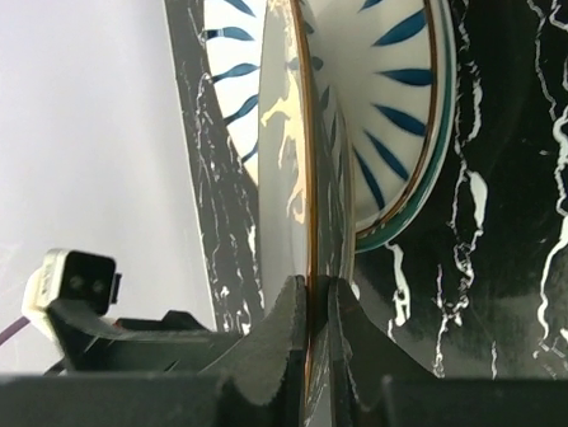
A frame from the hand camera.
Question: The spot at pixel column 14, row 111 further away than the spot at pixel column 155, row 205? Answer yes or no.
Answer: No.

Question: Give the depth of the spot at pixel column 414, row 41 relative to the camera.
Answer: 8.4 in.

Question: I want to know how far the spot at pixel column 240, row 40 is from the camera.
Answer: 13.0 in.

